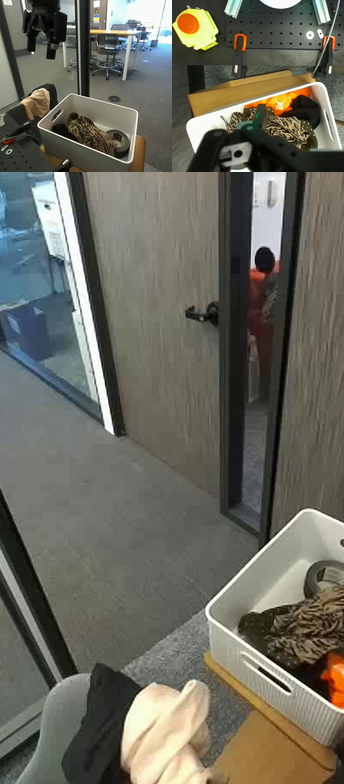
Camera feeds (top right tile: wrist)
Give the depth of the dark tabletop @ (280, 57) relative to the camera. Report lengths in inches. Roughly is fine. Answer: I'd say 19 inches.
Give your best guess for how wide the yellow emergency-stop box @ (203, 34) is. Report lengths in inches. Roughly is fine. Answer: About 3 inches.
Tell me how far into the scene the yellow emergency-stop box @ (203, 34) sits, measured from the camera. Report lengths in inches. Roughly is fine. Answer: The yellow emergency-stop box @ (203, 34) sits about 16 inches away.
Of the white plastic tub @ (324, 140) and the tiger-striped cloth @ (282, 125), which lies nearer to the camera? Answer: The tiger-striped cloth is closer to the camera.
